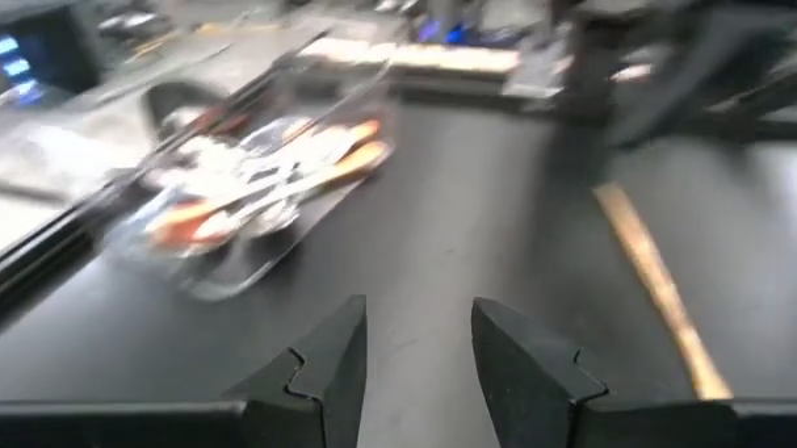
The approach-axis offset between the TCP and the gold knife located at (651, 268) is 15 centimetres.
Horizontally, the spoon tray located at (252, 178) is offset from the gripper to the left.
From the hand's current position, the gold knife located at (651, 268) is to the right.
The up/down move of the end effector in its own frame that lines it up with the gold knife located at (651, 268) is 5 centimetres down.
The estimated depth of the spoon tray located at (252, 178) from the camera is 35 centimetres.
